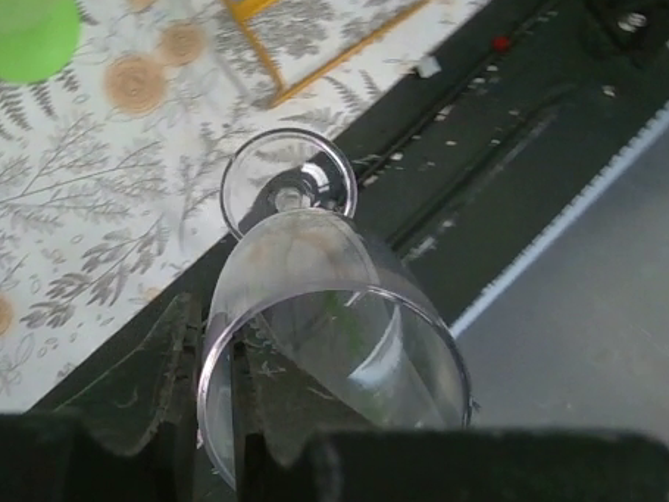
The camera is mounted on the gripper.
3D distance between point (252, 409) and point (185, 208) (centimeters):
34
point (252, 409) range from camera (centimeters):
8
point (185, 208) compared to point (585, 36), nearer:
point (185, 208)
farther object (point (634, 248) | point (193, 387)):
point (634, 248)
point (535, 308) observed depth (centimeters):
50
point (560, 59) range from camera (centimeters):
50
